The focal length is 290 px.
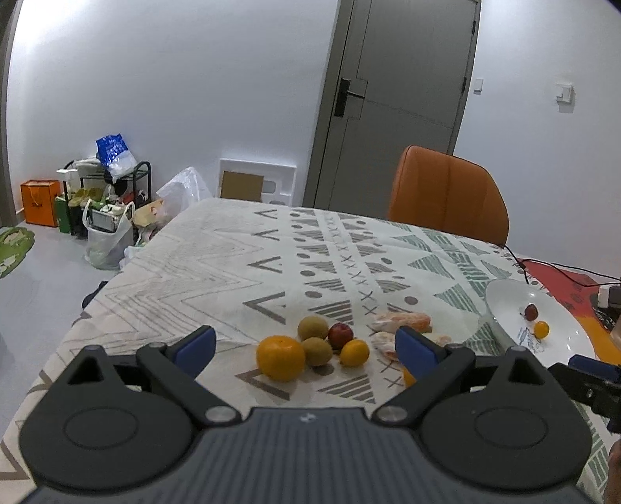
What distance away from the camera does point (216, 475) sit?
0.126 ft

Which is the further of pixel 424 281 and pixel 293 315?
pixel 424 281

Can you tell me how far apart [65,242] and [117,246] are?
632mm

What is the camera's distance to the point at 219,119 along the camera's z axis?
4.939 feet

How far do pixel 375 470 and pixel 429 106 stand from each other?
1875 millimetres

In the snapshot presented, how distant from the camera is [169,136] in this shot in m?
1.518

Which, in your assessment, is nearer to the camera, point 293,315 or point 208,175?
point 293,315

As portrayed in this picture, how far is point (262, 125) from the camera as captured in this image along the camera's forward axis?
154.4cm

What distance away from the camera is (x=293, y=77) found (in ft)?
4.658

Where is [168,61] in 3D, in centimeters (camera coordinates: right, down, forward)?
(-82.2, -112.0, 129.6)

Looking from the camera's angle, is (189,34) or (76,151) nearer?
(189,34)

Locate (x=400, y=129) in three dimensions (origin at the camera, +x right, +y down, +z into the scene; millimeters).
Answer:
(533, -732, 1579)

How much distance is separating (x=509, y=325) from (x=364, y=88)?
5.042 ft

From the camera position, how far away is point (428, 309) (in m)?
0.330

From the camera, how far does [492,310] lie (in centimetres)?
31.4

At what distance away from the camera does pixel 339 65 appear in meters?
1.391

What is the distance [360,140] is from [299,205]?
538mm

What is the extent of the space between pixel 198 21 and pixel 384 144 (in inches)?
53.06

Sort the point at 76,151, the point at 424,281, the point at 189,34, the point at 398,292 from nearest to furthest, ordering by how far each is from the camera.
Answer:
the point at 398,292 → the point at 424,281 → the point at 189,34 → the point at 76,151

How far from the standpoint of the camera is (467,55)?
52.61 inches

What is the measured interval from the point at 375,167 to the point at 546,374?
174.2cm

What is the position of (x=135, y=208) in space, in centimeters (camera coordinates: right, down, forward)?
(-104.3, -27.0, 151.6)

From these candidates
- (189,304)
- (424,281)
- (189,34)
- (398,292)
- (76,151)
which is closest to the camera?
(189,304)
